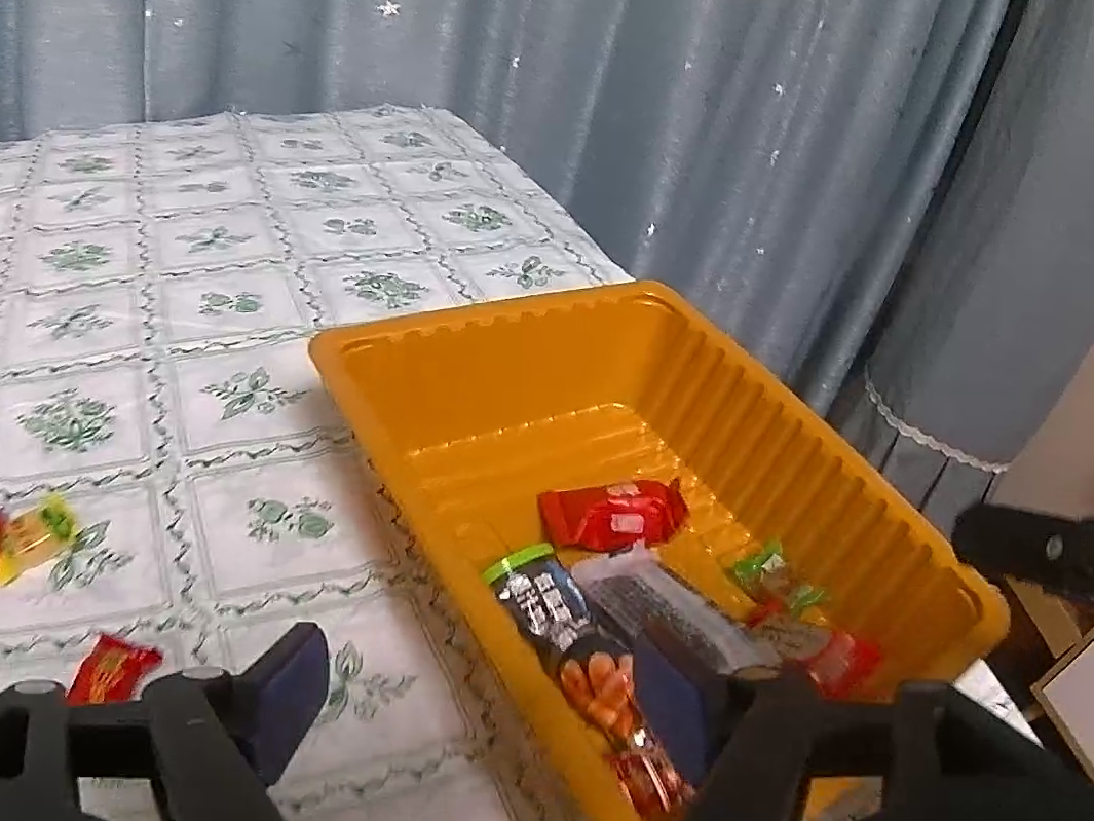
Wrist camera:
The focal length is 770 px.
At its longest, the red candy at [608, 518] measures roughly 2.6 inches.
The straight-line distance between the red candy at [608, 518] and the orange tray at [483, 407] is 3.7 inches.
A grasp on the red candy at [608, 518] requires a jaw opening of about 1.2 inches.
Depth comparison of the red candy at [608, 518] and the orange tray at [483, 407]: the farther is the orange tray.
